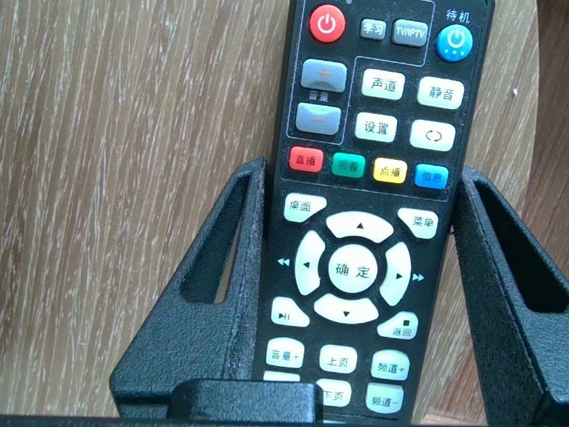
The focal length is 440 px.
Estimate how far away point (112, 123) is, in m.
0.127
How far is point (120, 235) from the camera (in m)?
0.135
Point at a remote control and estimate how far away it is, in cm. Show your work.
Pixel: (385, 49)
Edge pixels: (268, 184), (450, 214)
Apparent span = sqrt((450 - 268)^2 + (214 - 184)^2) = 184 px
Actual span ≈ 4.8 cm
Depth = focal length * actual span / apparent span = 440 * 4.8 / 184 = 11.5 cm
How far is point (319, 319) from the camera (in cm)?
12.2
